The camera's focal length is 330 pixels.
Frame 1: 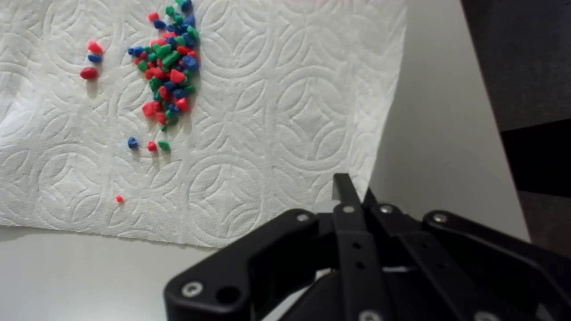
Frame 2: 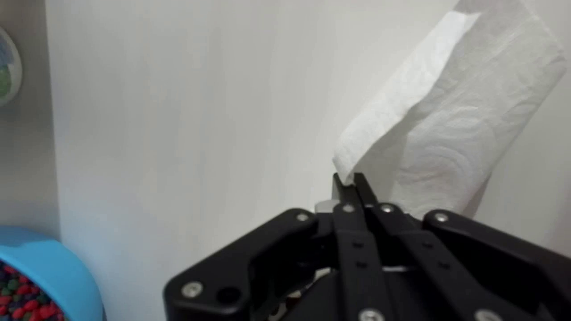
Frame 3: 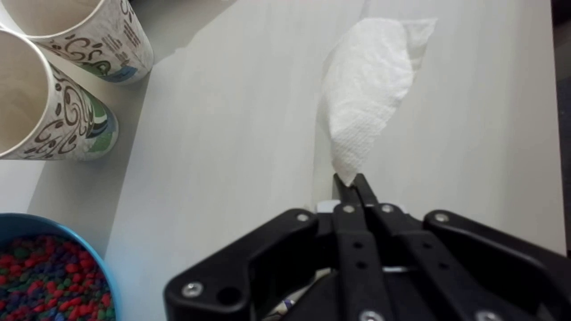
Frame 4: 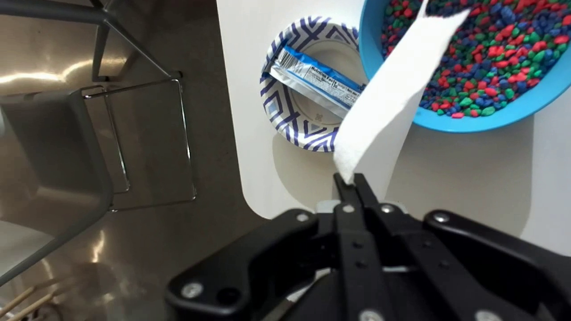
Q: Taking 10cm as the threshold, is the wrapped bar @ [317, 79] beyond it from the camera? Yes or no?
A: Yes.
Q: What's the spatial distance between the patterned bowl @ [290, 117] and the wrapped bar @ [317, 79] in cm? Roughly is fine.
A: 6
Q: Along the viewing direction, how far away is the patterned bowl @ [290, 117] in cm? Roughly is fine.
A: 40
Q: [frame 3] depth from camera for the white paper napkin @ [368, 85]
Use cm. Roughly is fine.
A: 16
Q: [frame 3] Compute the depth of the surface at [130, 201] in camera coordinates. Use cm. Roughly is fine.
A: 32
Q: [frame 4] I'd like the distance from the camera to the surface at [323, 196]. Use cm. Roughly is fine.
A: 44
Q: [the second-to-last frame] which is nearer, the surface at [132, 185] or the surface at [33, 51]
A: surface at [33, 51]
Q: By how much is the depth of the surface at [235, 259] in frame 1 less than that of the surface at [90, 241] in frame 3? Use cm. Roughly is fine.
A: 21
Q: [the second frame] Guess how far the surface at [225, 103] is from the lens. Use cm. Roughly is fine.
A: 22
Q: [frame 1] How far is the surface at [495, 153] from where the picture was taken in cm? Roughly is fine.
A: 17
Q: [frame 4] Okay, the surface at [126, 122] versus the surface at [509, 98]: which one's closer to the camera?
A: surface at [509, 98]
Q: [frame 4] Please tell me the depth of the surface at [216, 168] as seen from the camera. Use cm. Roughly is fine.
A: 138
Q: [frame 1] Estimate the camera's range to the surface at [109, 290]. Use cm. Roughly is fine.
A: 21
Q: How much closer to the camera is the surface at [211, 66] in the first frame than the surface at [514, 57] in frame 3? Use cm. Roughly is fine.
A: 16
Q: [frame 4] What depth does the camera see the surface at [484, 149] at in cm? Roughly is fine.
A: 34
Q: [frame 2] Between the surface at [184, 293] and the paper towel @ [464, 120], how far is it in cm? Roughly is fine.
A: 15
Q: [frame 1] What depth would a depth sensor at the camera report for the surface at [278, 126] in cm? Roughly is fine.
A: 18
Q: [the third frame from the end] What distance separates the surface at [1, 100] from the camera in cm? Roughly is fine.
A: 19
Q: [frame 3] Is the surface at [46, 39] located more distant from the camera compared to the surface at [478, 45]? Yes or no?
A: No.
